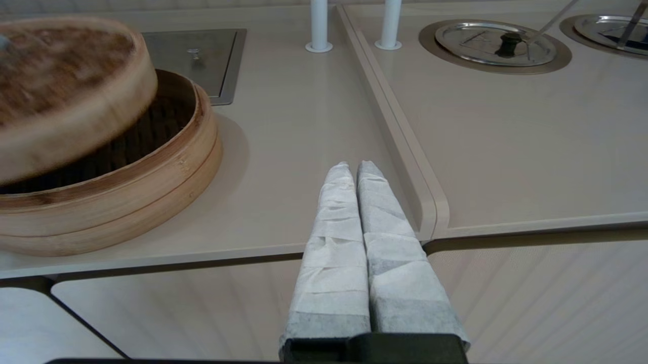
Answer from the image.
The steamer @ (152, 171) has a depth from the camera of 0.314 meters.
Pixel (549, 349) sits 0.523 meters from the camera.
From the viewpoint of this photo, the flush metal hatch @ (194, 50) is 0.630 meters away.
The vector from the steamer @ (152, 171) to the flush metal hatch @ (194, 50) has a length of 0.410 meters.
From the camera's viewpoint, the closer of pixel (612, 254) and pixel (430, 21) is pixel (612, 254).
Of pixel (342, 42) and pixel (203, 170), the one farther from the camera is pixel (342, 42).
Pixel (220, 331) lies at roughly 0.409 meters from the camera.
